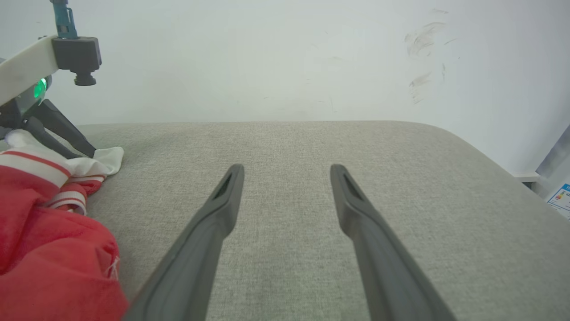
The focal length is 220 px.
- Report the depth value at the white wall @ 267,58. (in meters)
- That's 0.489 m.
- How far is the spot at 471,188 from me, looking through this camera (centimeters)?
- Depth: 23.0 cm.
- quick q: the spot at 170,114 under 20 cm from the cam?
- no
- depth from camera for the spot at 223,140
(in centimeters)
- I'd estimate 30.4 cm.
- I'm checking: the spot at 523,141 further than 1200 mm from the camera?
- no
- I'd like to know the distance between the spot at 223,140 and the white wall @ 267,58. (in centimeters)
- ~27.6 cm
